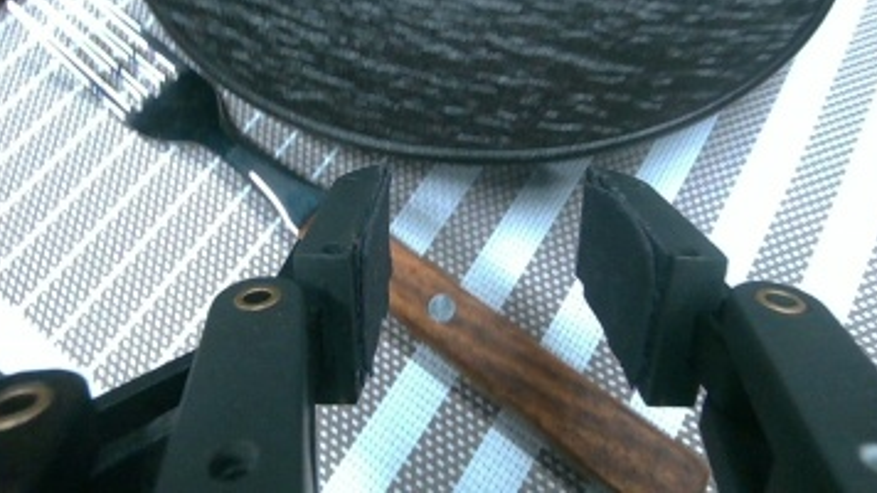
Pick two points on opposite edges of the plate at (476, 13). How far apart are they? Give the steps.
Actual span ~ 15.8 cm
Edge pixels: (168, 30), (811, 30)
Apparent span = 811 - 168 = 643 px
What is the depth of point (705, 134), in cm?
14.6
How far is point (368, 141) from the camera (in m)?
0.120
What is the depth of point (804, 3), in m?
0.136
